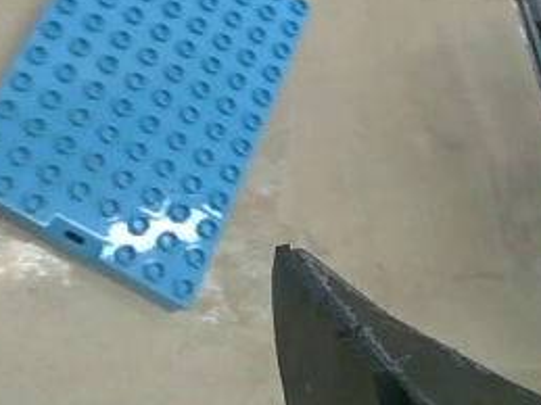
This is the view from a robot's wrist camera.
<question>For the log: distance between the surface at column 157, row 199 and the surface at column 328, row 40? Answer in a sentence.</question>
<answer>I get 166 millimetres.</answer>
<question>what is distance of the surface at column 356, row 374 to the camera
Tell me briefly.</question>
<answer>Approximately 99 millimetres.</answer>
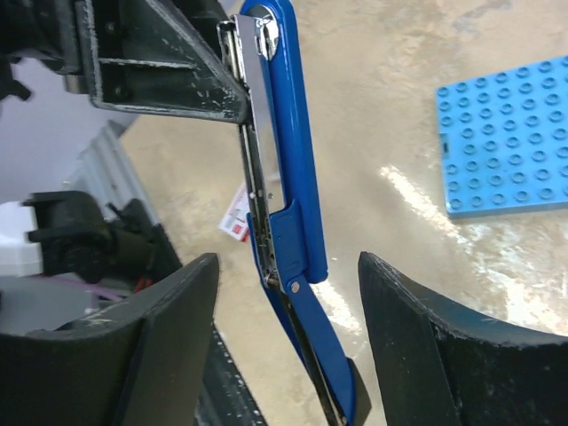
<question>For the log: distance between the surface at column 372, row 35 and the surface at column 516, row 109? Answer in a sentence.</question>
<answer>I get 195 millimetres.</answer>
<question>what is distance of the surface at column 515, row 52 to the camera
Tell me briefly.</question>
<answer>Approximately 325 millimetres.</answer>
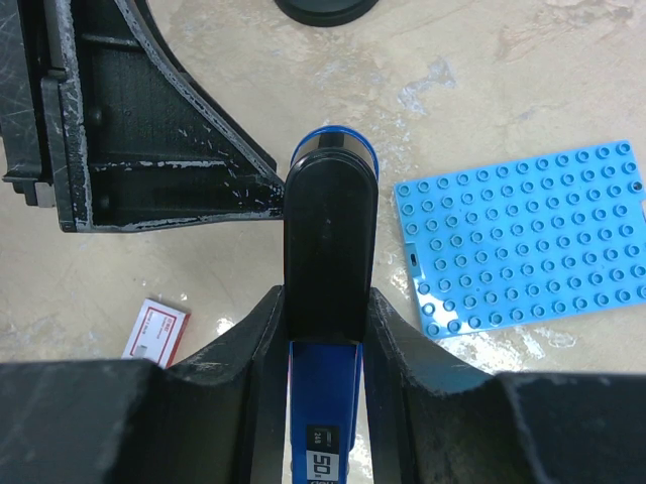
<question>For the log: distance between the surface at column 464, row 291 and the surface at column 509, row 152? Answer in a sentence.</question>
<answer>I get 129 millimetres.</answer>
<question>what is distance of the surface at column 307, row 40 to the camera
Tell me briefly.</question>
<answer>Approximately 367 millimetres.</answer>
